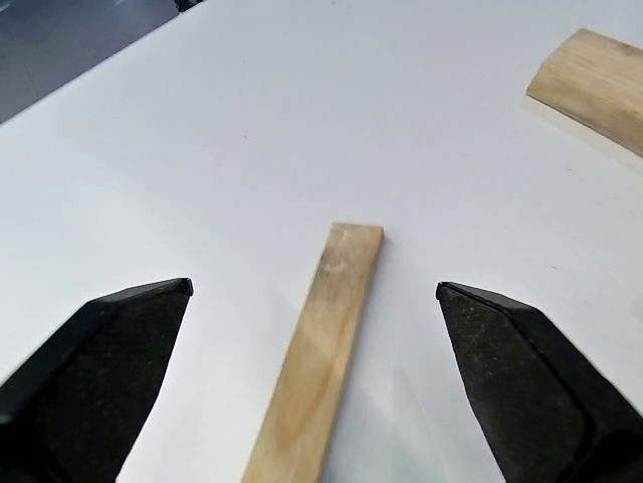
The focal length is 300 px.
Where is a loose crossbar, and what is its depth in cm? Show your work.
Location: (322, 342)
Edges: (288, 346), (349, 368)
Size in pixels = √((349 - 288)² + (368 - 346)²) = 65 px
True size ≈ 2.6 cm
Distance = focal length · true size / size in pixels = 300 · 2.6 / 65 = 12.0 cm
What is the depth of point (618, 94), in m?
0.130
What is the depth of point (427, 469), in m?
0.101
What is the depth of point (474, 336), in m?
0.077
